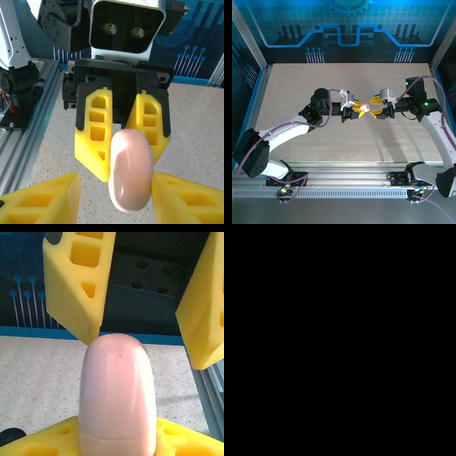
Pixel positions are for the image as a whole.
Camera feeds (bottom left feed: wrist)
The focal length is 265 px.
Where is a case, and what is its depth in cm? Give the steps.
Position in the image: (117, 405)
Endpoints: (78, 415), (156, 415)
Apparent size = 156 - 78 = 78 px
Actual size ~ 1.9 cm
Depth = focal length * actual size / apparent size = 265 * 1.9 / 78 = 6.5 cm
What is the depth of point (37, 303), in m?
0.68
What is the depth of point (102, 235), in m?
0.10
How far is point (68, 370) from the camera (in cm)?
55.5
